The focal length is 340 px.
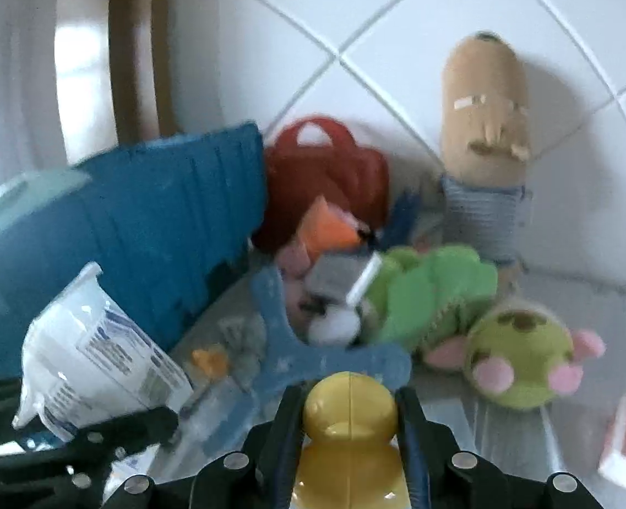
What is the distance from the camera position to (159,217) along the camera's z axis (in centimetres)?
38.7

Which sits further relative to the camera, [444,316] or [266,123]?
[266,123]

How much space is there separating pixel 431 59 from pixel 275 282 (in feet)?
1.728

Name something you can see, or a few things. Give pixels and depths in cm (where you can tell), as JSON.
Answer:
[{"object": "yellow plastic duck", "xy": [348, 454], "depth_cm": 8.8}, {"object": "white tiled wall", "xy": [605, 14]}]

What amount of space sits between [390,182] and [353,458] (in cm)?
68.4

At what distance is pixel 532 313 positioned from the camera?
332mm

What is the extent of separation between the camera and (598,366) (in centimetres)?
37.7

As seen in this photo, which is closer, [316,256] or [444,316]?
[444,316]

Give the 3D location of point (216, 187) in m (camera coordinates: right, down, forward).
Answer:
(-0.144, -0.102, 0.484)

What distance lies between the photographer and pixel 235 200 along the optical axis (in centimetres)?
53.8

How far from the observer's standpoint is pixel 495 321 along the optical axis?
345 mm

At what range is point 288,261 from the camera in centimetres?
57.0

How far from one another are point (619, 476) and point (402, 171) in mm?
672

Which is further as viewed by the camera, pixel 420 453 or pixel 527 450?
pixel 527 450

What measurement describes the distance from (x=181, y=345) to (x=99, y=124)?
674mm

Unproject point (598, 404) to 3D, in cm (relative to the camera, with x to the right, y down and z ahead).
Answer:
(40.1, 19.7, 31.5)

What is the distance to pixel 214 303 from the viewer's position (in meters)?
0.585

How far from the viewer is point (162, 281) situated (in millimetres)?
401
